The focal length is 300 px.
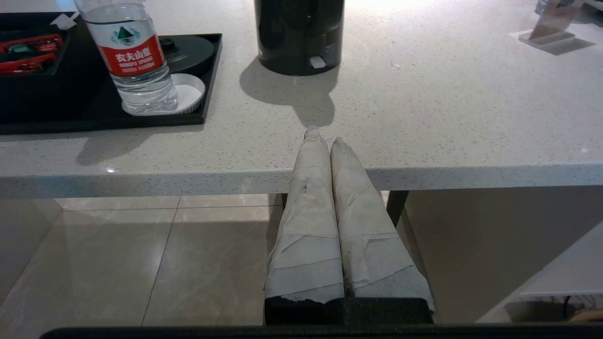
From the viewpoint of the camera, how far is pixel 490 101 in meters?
0.427

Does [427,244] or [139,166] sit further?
[427,244]

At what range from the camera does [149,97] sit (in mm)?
348

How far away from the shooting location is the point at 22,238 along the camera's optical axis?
3.713 ft

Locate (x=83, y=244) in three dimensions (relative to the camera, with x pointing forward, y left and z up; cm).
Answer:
(119.0, 86.3, -29.6)

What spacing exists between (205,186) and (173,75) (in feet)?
0.574

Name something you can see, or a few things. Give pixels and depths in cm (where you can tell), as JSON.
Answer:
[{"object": "red-capped water bottle", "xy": [137, 56]}, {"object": "black kettle", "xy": [299, 33], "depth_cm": 41.1}]

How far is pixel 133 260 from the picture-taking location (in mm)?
1148

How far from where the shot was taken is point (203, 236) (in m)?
1.214

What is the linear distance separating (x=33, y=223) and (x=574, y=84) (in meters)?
1.655

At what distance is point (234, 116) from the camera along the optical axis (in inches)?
15.35

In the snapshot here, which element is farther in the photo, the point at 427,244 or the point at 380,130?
the point at 427,244

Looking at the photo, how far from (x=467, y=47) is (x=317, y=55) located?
28.9 cm

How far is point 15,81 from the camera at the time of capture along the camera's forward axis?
0.332 m

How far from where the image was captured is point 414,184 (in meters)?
0.362

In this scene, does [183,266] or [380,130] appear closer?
[380,130]

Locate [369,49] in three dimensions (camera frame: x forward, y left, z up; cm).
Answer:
(52.1, -11.3, 20.4)

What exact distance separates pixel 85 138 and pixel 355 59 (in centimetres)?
39.6
